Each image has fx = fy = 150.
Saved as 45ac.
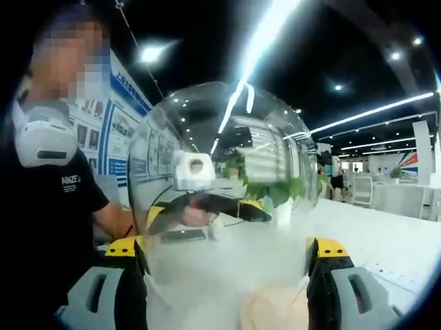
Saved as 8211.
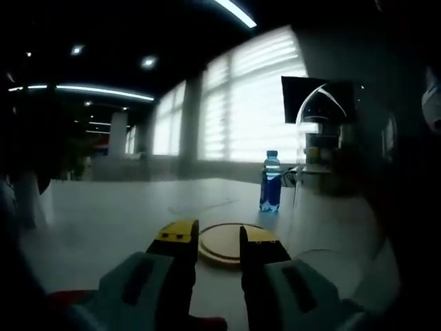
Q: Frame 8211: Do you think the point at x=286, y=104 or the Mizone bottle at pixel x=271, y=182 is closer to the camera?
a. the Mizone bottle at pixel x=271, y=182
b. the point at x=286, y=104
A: a.
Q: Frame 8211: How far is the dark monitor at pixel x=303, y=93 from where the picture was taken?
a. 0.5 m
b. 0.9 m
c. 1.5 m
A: b.
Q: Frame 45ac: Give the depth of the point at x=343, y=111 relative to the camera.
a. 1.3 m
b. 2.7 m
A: b.
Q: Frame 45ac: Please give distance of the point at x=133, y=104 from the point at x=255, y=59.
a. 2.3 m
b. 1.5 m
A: a.
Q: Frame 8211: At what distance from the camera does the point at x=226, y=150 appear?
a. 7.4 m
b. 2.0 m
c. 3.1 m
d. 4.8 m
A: b.
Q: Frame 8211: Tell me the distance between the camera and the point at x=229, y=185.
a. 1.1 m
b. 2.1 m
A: a.
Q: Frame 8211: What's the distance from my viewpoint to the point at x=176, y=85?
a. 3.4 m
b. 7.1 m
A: a.
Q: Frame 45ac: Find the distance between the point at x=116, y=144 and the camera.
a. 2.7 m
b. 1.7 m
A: b.
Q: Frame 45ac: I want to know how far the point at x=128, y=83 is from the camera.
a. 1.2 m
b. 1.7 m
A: b.
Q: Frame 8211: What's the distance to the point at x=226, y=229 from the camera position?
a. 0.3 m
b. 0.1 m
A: a.
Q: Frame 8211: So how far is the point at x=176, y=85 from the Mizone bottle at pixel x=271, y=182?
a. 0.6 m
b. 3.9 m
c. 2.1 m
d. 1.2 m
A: b.
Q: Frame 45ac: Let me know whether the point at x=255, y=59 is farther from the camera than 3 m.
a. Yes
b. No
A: b.
